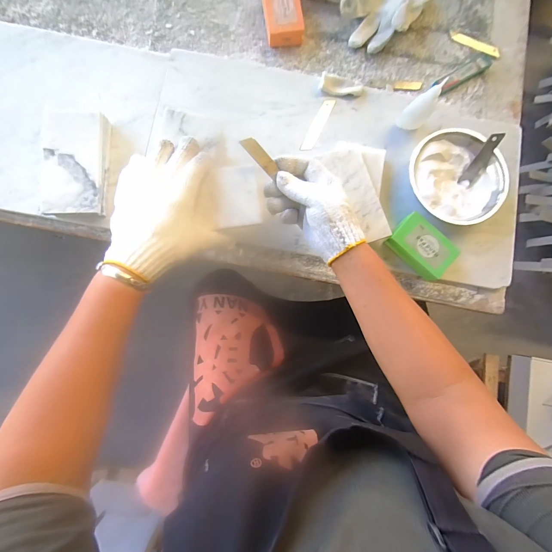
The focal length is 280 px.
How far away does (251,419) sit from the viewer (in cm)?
37.2

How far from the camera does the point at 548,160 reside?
1339mm

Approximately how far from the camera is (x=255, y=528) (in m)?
0.194

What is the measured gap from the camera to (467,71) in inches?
19.28

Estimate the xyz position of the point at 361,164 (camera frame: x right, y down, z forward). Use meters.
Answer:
(0.131, -0.170, 0.430)

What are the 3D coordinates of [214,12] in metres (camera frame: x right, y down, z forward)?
(-0.107, -0.462, 0.492)

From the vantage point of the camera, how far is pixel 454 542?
0.545 feet

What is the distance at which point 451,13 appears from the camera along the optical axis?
0.508 m

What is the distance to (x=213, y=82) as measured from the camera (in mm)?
466

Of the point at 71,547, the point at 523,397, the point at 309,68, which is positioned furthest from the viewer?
the point at 523,397

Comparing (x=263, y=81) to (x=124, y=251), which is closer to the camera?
(x=124, y=251)

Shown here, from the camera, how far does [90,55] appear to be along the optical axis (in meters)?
0.458

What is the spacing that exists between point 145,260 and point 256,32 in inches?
18.31

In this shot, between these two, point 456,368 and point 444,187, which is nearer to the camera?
point 456,368

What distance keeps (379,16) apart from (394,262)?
42.6 cm

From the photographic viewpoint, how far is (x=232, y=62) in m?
0.474

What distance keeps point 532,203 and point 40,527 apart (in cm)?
183.0

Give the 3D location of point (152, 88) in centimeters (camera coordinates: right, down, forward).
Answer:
(-20.1, -30.6, 45.7)

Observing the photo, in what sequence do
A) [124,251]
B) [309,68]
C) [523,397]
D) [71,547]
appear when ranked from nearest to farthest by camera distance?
[71,547] < [124,251] < [309,68] < [523,397]

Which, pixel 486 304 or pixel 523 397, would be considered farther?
pixel 523 397

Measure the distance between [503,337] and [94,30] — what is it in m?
1.858

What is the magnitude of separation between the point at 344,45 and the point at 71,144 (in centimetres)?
47.4

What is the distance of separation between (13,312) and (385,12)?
1653 millimetres
